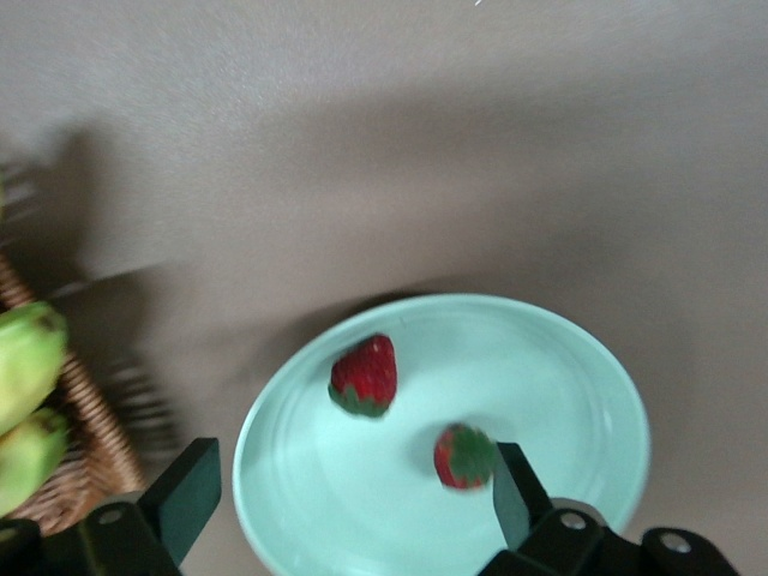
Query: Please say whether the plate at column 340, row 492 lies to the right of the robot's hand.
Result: no
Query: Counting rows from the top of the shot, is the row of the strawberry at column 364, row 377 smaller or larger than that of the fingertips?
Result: smaller
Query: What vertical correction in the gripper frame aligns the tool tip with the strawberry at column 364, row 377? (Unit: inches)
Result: 0.9 inches up
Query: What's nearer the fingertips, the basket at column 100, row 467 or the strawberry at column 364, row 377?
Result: the strawberry
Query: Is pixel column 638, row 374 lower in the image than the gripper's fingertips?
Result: no
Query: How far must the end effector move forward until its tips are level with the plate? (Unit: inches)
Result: approx. 3.3 inches
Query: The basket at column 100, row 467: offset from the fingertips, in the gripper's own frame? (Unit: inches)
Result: 4.9 inches left / 1.0 inches down / 2.0 inches forward
